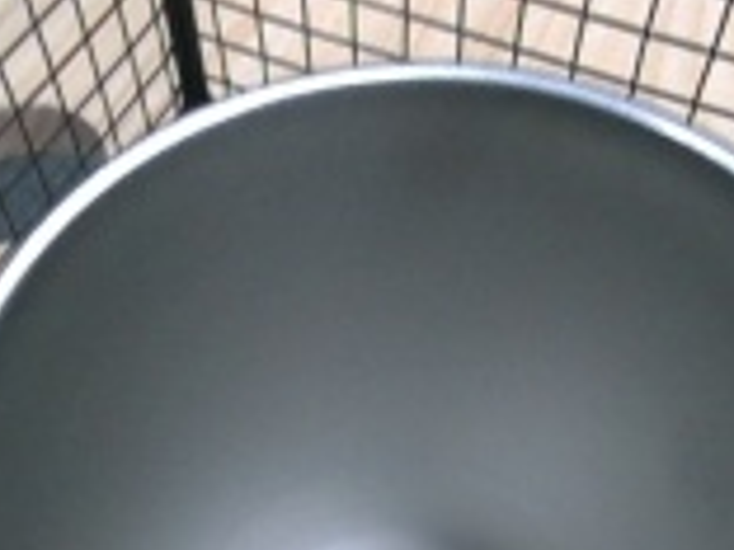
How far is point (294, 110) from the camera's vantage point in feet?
0.329

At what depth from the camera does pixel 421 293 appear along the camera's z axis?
127 mm

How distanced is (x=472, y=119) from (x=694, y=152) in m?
0.022

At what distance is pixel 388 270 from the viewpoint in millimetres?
125

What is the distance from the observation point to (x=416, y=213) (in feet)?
0.394

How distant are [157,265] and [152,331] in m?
0.011

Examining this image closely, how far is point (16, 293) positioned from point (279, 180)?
0.113 feet

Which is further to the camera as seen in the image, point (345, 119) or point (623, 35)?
point (623, 35)

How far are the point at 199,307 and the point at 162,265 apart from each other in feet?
0.039

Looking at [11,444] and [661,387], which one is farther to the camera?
[661,387]

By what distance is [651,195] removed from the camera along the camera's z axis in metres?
0.109

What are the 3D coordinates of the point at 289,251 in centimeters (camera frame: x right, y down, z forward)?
(-0.9, -0.3, 12.0)

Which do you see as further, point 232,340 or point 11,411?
point 232,340

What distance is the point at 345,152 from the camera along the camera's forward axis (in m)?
0.111

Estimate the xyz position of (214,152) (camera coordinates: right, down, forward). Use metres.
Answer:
(-0.015, -0.012, 0.100)

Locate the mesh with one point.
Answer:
(7, 166)

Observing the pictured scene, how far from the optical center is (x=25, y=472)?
92 mm

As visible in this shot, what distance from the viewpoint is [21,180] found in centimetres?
27.0
